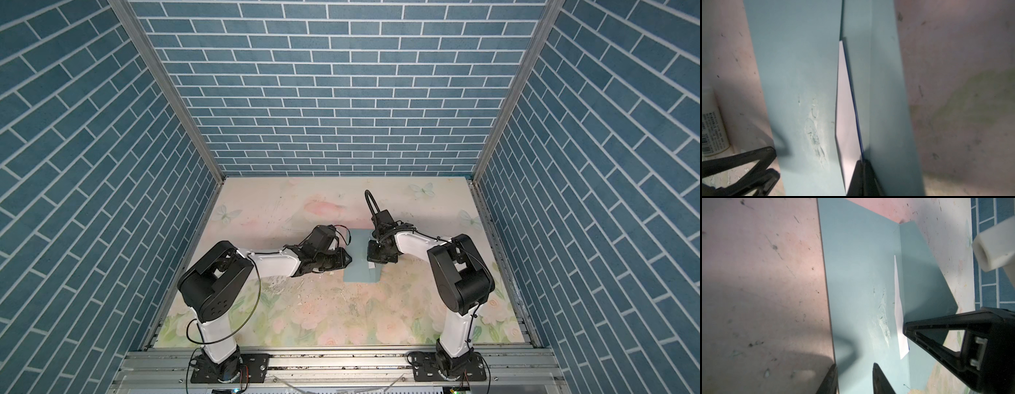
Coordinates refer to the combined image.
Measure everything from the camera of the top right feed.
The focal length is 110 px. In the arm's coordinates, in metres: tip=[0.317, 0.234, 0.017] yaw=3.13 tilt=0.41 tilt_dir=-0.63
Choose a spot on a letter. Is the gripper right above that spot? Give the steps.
Letter: at (845, 118)
Going straight down, the gripper lands at: (861, 163)
Error right in the picture ≈ -0.012 m
Error up in the picture ≈ 0.038 m
Picture right, in the arm's axes = (cos(yaw), sin(yaw)) = (cos(3.13), sin(3.13)) = (-1.000, 0.012)
Picture up, in the arm's axes = (-sin(yaw), cos(yaw)) = (-0.012, -1.000)
Move = error right × picture right + error up × picture up = -0.012 × (-1.000, 0.012) + 0.038 × (-0.012, -1.000) = (0.012, -0.038) m
Goal = tip + move = (0.317, 0.234) + (0.012, -0.038) = (0.329, 0.196) m
Length of the move = √(0.012² + (-0.038)²) = 0.040 m
Lined up (within 0.02 m)? 0.040 ≥ 0.02, so no
